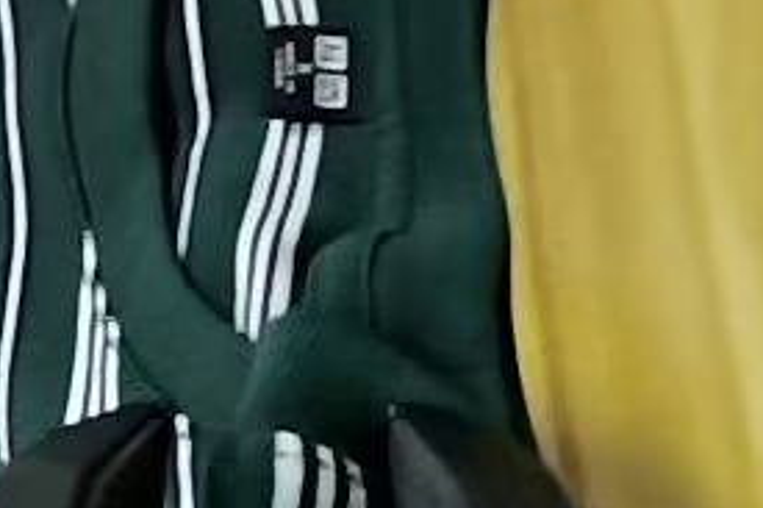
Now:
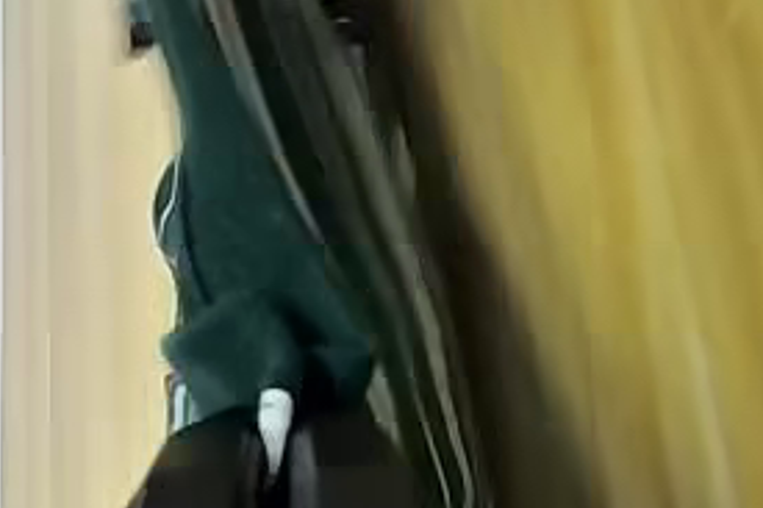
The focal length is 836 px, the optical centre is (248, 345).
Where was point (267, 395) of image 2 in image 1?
moved
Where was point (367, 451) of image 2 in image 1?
on the gripper
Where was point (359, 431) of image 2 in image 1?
on the gripper
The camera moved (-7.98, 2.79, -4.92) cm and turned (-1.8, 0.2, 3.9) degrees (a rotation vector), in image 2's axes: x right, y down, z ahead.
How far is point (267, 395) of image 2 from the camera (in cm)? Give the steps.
In image 1: it moved, so can't triangulate
Estimated depth ≈ 8.6 cm
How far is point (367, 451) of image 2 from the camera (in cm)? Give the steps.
In image 1: it moves with the camera, so can't triangulate
Estimated depth ≈ 7.6 cm
